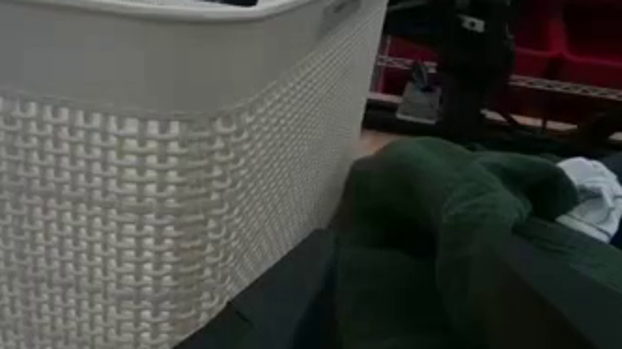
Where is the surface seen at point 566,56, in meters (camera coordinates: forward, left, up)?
(1.990, -0.876, 0.402)

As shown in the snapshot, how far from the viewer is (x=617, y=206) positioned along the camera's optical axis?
0.33 meters

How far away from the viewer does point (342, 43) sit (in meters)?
0.28

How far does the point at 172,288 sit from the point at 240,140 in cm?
4.4

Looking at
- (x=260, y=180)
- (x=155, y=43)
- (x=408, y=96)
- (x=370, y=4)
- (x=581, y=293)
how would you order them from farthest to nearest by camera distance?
1. (x=408, y=96)
2. (x=370, y=4)
3. (x=260, y=180)
4. (x=155, y=43)
5. (x=581, y=293)

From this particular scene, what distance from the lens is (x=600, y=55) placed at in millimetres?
2080

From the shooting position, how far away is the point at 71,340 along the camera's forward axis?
0.587 ft

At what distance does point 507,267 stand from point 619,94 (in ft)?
7.16

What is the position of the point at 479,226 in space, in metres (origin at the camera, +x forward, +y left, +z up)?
(0.233, -0.066, -0.020)

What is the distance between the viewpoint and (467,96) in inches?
28.35

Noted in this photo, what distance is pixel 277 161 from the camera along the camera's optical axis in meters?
0.21

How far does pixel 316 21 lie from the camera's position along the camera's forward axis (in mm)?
213

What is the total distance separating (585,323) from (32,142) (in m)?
0.13

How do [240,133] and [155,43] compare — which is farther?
[240,133]

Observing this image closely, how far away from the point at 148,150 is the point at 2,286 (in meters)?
0.07

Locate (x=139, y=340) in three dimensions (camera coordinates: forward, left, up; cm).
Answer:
(17.4, 4.7, -4.6)

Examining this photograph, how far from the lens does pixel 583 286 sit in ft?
0.26

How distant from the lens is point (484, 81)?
710mm

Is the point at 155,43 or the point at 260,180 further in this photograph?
the point at 260,180

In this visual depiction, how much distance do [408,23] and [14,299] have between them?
44.6 cm

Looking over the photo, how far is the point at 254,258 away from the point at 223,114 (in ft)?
0.26

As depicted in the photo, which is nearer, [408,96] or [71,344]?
[71,344]

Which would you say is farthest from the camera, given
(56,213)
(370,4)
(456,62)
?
(456,62)
